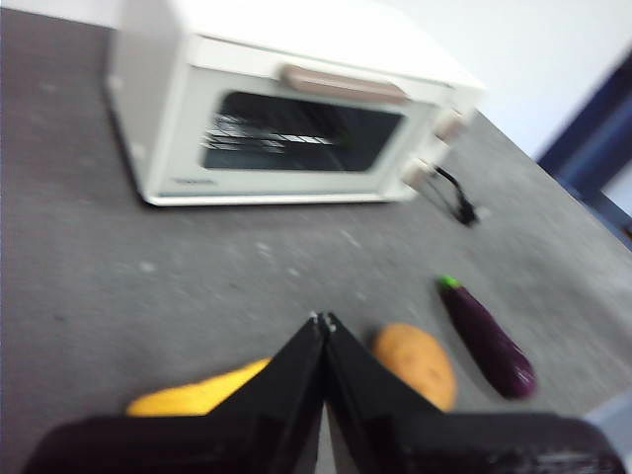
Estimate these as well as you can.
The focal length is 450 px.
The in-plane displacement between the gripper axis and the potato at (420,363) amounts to 8 cm right and 17 cm down.
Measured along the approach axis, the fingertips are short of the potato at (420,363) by 22 cm.
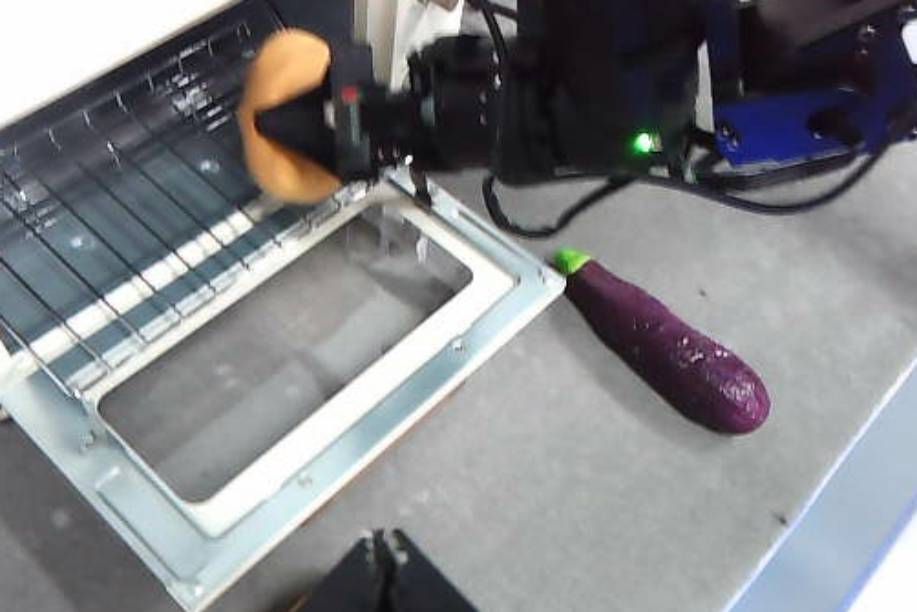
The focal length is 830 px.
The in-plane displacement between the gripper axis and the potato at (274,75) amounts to 6 cm left and 7 cm up.
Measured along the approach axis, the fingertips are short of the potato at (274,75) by 35 cm.
